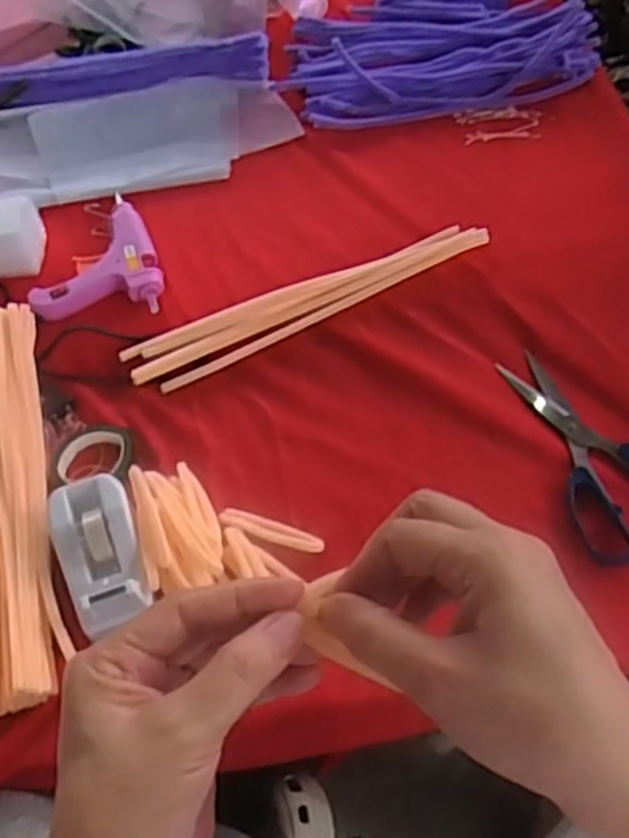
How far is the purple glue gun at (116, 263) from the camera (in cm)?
68.7
